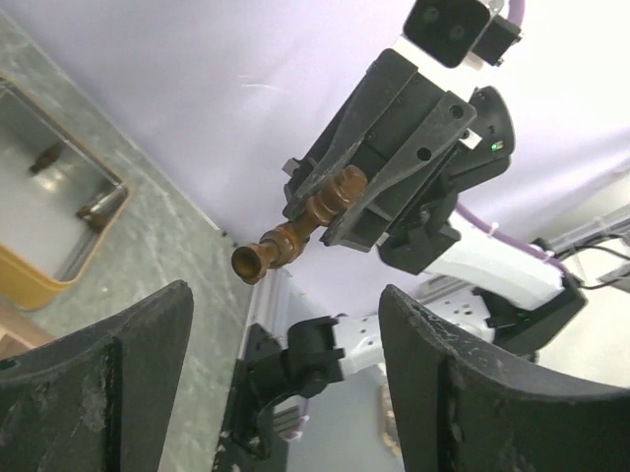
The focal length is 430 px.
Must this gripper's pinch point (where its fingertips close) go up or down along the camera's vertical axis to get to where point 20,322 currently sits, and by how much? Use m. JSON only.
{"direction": "down", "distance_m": 0.056}

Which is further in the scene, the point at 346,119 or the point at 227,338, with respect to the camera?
the point at 227,338

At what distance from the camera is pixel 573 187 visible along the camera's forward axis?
787mm

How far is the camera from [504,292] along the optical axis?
47.4 cm

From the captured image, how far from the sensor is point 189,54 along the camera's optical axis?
632 mm

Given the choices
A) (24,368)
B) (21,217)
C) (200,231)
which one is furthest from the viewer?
(200,231)

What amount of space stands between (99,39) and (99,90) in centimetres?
7.7

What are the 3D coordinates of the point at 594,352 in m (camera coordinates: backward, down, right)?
(-1.171, 0.318, 0.759)

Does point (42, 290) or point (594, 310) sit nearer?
point (42, 290)

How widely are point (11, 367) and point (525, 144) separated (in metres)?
0.797

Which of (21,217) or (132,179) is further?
(132,179)

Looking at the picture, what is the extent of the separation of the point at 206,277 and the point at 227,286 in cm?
4.7

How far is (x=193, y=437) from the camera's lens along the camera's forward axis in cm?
47.7

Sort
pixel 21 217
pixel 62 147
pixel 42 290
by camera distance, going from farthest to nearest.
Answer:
pixel 62 147 → pixel 21 217 → pixel 42 290

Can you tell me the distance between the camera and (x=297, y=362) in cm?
54.2

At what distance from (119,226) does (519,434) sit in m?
0.566

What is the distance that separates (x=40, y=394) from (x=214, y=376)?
1.719 ft

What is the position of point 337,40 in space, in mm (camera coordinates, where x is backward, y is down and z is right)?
(-623, -286, 32)

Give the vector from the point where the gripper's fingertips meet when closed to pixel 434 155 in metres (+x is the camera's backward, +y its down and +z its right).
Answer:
(-0.082, -0.062, 0.075)

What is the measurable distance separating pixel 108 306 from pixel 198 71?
0.380 meters

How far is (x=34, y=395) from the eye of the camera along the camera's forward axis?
61 mm

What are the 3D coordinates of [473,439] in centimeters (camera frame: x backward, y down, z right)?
(-6.6, 3.2, 2.5)

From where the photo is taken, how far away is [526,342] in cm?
51.3

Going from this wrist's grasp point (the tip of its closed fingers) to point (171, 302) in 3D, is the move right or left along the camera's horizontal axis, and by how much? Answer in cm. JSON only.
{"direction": "left", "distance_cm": 3.1}

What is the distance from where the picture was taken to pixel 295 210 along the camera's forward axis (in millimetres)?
188

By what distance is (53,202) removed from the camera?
472 mm

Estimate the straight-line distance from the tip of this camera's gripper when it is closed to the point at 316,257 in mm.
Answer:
703
